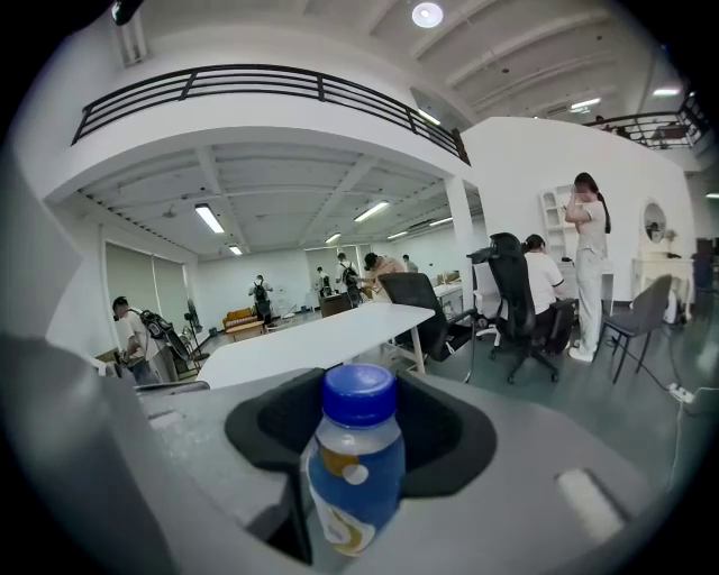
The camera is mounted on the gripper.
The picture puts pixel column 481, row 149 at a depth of 8.2 ft.
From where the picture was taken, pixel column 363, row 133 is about 4.9 ft away.
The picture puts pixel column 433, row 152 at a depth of 6.9 ft.
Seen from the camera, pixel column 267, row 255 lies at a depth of 17.6 ft.
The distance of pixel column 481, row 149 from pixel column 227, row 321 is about 27.3 ft.
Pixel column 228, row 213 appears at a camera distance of 8.3 ft.
